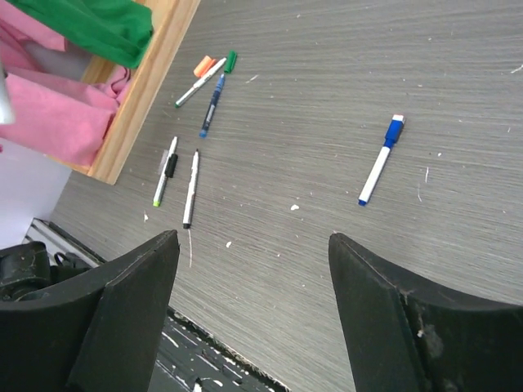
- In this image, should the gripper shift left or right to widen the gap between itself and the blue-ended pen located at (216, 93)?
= right
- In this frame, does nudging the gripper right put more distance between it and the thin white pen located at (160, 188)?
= yes
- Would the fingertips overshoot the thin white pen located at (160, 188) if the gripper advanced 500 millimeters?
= yes
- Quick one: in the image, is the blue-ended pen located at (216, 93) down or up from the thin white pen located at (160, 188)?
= up
